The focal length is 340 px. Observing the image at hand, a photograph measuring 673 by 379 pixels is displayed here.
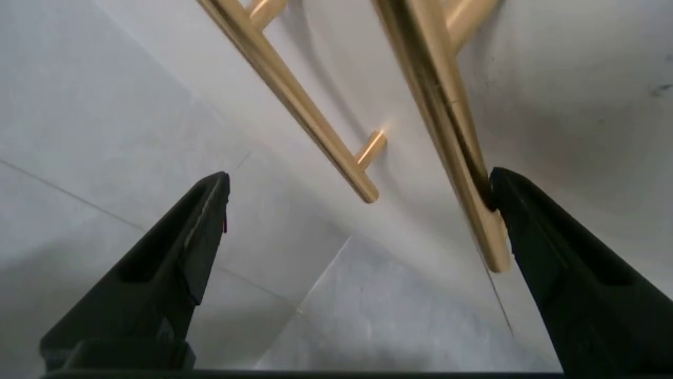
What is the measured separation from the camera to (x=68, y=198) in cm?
45.0

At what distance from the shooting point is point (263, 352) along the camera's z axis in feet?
3.23

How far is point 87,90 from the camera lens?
423mm

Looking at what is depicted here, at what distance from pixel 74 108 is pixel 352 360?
755mm

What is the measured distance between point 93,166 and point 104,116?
0.228ft

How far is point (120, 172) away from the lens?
477 millimetres

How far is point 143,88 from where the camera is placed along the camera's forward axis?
1.512 ft

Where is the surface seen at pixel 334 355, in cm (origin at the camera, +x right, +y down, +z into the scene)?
(-0.3, 42.0, 86.4)

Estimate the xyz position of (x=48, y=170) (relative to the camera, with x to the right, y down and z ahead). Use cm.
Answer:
(-35.8, -2.3, 42.6)

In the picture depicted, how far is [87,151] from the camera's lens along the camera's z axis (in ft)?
1.46

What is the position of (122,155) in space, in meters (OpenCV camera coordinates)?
(-0.294, -0.046, 0.472)

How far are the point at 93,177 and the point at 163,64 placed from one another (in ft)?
0.58

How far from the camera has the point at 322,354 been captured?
884 millimetres

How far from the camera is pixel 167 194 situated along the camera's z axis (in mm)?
528

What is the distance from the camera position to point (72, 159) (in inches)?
17.25
